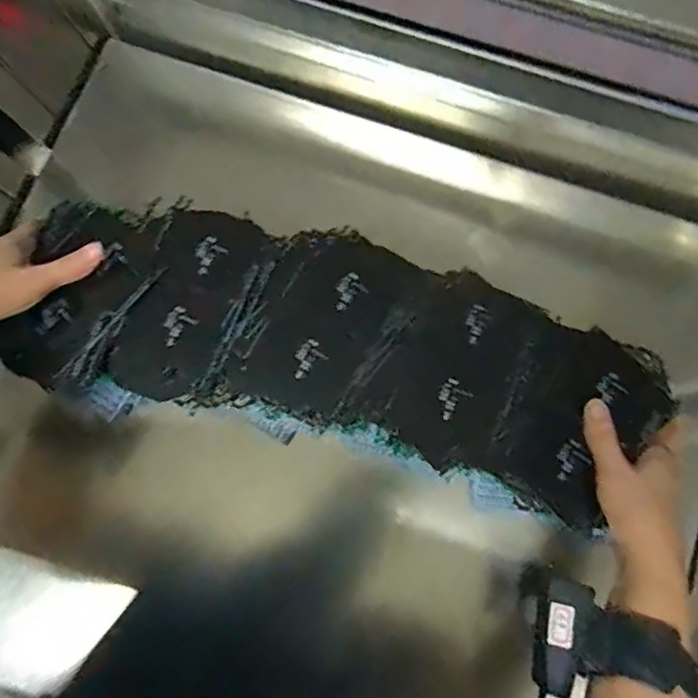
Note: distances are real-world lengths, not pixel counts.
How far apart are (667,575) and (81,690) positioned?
23.53 inches

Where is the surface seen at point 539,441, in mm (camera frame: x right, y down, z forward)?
(146, 70, 454)

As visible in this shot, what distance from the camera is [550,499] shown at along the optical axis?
455 mm

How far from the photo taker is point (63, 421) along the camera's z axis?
653 mm

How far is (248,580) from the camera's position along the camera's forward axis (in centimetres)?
74.1

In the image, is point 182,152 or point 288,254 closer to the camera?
point 288,254

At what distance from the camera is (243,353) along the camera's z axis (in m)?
0.488

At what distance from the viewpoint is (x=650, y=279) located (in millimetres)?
688

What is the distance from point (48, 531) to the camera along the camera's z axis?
26.58 inches

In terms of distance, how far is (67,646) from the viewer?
1.809 feet

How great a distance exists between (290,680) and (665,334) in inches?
21.57

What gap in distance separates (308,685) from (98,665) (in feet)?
0.747

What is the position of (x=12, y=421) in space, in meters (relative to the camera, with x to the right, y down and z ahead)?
(-0.332, 0.070, 0.629)

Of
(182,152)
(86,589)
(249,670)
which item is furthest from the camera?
(182,152)

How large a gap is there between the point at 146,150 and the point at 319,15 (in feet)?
1.125

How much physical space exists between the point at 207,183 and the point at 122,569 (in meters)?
0.470

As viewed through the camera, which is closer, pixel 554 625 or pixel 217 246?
pixel 554 625

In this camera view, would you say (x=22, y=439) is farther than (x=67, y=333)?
Yes

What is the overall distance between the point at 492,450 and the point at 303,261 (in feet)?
0.694

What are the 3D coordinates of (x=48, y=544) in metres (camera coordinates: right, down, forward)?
(-0.316, 0.205, 0.676)

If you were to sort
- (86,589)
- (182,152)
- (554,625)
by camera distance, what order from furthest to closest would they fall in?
(182,152) → (86,589) → (554,625)

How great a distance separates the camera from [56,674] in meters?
0.538

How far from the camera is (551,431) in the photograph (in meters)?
0.454
